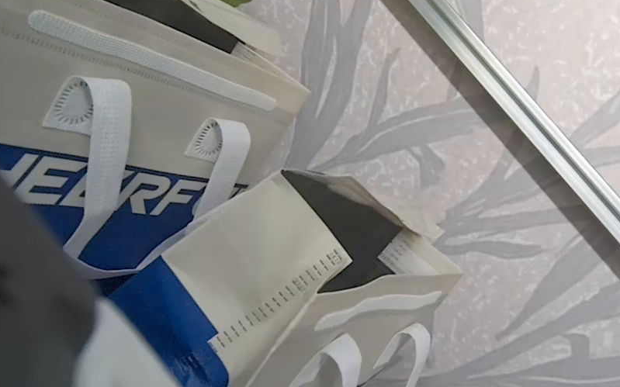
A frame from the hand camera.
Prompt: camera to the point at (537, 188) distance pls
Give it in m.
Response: About 0.545 m.

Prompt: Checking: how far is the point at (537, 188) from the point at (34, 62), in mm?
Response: About 465 mm.

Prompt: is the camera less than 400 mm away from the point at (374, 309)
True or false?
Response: True.

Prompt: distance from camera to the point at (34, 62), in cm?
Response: About 28.0 cm.

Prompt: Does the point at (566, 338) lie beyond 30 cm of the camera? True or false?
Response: True.

